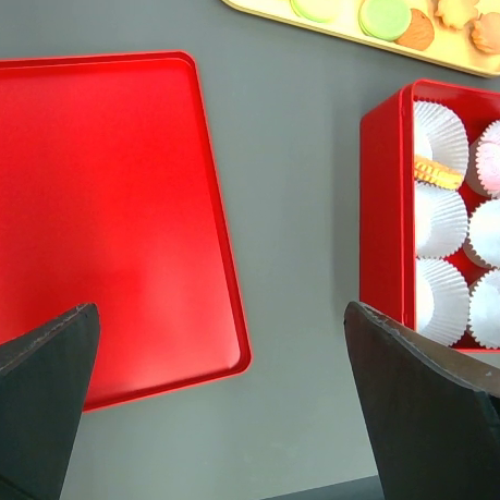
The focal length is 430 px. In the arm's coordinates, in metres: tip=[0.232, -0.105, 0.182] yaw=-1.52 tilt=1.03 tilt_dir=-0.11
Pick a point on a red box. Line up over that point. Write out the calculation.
Red box: pixel (388, 233)
Spot straight below the gripper: (165, 317)
Offset right in the image ≈ 0.163 m
Offset up in the image ≈ 0.062 m
Image right, in the arm's axes = (cos(yaw), sin(yaw)) = (cos(-1.52), sin(-1.52)) = (0.051, -0.999)
Image up, in the arm's axes = (-sin(yaw), cos(yaw)) = (0.999, 0.051)
Move = offset right × image right + offset up × image up = 0.163 × (0.051, -0.999) + 0.062 × (0.999, 0.051) = (0.070, -0.160) m
Goal = tip + move = (0.232, -0.105) + (0.070, -0.160) = (0.302, -0.265) m
Distance to move = √(0.070² + (-0.160)²) = 0.175 m
Lined up before the move (within 0.02 m)? 0.175 ≥ 0.02, so no
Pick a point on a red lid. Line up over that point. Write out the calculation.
Red lid: pixel (71, 190)
Spot straight below the gripper: (165, 317)
Offset right in the image ≈ -0.069 m
Offset up in the image ≈ 0.090 m
Image right, in the arm's axes = (cos(yaw), sin(yaw)) = (cos(-1.52), sin(-1.52)) = (0.051, -0.999)
Image up, in the arm's axes = (-sin(yaw), cos(yaw)) = (0.999, 0.051)
Move = offset right × image right + offset up × image up = -0.069 × (0.051, -0.999) + 0.090 × (0.999, 0.051) = (0.086, 0.074) m
Goal = tip + move = (0.232, -0.105) + (0.086, 0.074) = (0.318, -0.031) m
Distance to move = √(0.086² + 0.074²) = 0.113 m
Lined up before the move (within 0.02 m)? 0.113 ≥ 0.02, so no
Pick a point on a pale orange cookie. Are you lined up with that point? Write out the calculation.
Pale orange cookie: pixel (494, 32)
Spot straight below the gripper: (165, 317)
Offset right in the image ≈ 0.295 m
Offset up in the image ≈ 0.258 m
Image right, in the arm's axes = (cos(yaw), sin(yaw)) = (cos(-1.52), sin(-1.52)) = (0.051, -0.999)
Image up, in the arm's axes = (-sin(yaw), cos(yaw)) = (0.999, 0.051)
Move = offset right × image right + offset up × image up = 0.295 × (0.051, -0.999) + 0.258 × (0.999, 0.051) = (0.273, -0.282) m
Goal = tip + move = (0.232, -0.105) + (0.273, -0.282) = (0.505, -0.387) m
Distance to move = √(0.273² + (-0.282)²) = 0.392 m
Lined up (within 0.02 m)? 0.392 ≥ 0.02, so no
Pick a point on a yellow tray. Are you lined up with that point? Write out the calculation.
Yellow tray: pixel (453, 50)
Spot straight below the gripper: (165, 317)
Offset right in the image ≈ 0.265 m
Offset up in the image ≈ 0.246 m
Image right, in the arm's axes = (cos(yaw), sin(yaw)) = (cos(-1.52), sin(-1.52)) = (0.051, -0.999)
Image up, in the arm's axes = (-sin(yaw), cos(yaw)) = (0.999, 0.051)
Move = offset right × image right + offset up × image up = 0.265 × (0.051, -0.999) + 0.246 × (0.999, 0.051) = (0.259, -0.252) m
Goal = tip + move = (0.232, -0.105) + (0.259, -0.252) = (0.491, -0.357) m
Distance to move = √(0.259² + (-0.252)²) = 0.361 m
Lined up (within 0.02 m)? 0.361 ≥ 0.02, so no
